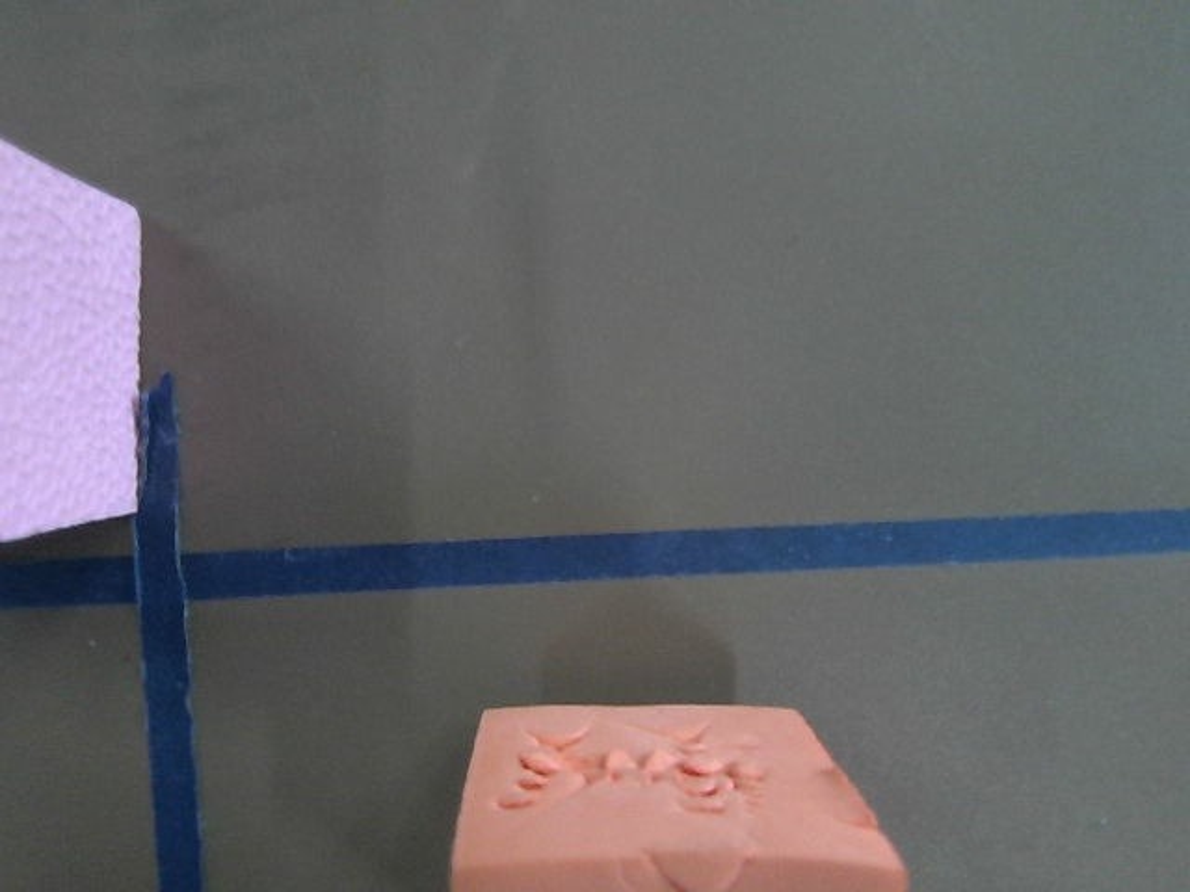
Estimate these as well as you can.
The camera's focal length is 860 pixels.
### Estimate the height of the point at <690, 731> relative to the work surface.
3.0 centimeters.

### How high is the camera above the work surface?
17.9 centimeters.

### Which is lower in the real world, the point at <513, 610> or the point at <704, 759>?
The point at <513, 610>.

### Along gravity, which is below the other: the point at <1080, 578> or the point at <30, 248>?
The point at <1080, 578>.

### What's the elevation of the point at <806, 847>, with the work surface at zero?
6.5 centimeters.

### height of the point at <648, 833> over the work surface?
6.0 centimeters.

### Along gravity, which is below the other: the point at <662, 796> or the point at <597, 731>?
The point at <597, 731>.

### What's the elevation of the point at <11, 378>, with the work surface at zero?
4.5 centimeters.

